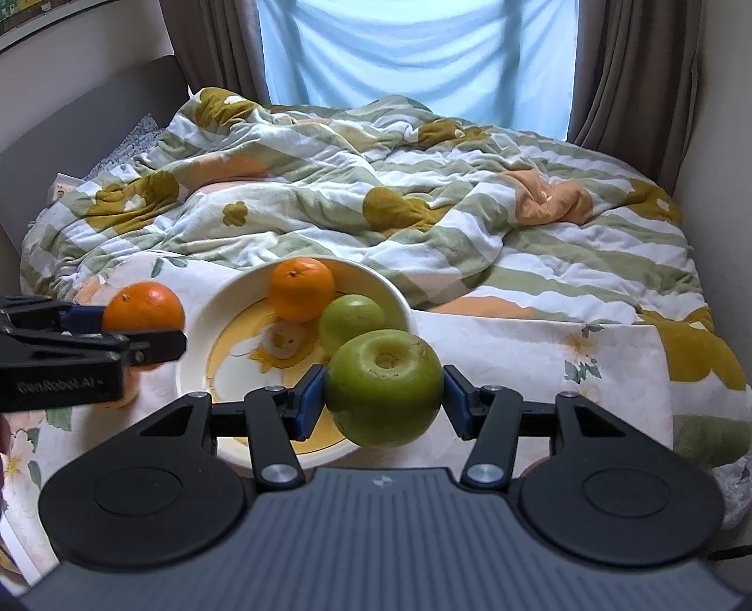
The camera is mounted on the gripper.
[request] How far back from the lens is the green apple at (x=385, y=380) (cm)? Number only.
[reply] 11.3
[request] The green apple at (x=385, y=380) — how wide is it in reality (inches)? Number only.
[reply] 1.6
